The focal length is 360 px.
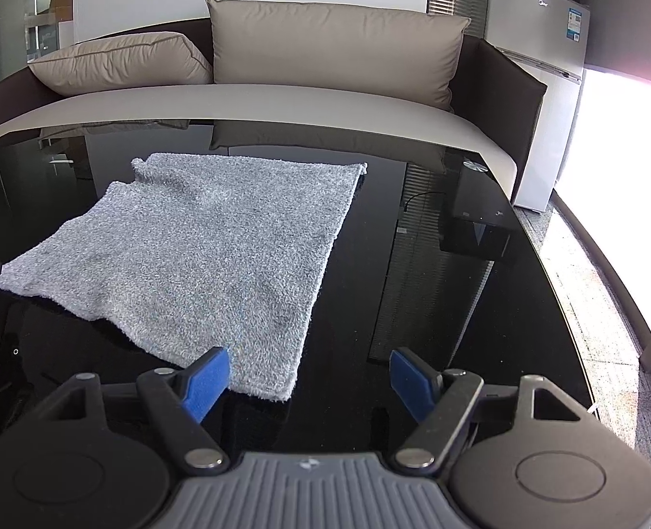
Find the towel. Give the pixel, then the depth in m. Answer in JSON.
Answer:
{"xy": [216, 255], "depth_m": 0.252}

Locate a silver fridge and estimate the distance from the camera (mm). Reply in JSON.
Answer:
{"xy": [539, 24], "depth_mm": 1013}

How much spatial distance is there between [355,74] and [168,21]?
1068 mm

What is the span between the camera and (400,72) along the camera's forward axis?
43.60 inches

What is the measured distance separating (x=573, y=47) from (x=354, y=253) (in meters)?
1.549

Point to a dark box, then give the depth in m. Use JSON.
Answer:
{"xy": [476, 236], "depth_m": 0.313}

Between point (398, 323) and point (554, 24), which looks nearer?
point (398, 323)

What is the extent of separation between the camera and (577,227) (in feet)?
4.561

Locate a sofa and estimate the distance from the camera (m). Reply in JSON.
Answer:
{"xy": [265, 106], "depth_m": 0.853}

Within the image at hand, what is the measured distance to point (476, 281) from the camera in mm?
258

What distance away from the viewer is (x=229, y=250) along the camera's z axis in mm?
259

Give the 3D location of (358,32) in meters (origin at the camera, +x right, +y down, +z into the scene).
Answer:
(0.120, -0.801, 1.049)

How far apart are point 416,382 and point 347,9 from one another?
1.336 metres

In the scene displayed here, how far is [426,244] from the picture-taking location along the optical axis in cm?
29.4

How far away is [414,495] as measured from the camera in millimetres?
47

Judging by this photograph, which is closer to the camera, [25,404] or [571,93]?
[25,404]

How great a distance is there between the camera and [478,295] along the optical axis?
0.798 ft

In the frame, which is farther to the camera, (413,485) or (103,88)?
(103,88)

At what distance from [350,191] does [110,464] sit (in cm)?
33.7

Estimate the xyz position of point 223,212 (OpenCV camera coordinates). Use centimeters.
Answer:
(-8.9, -4.6, 30.3)

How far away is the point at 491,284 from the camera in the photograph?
0.838 feet
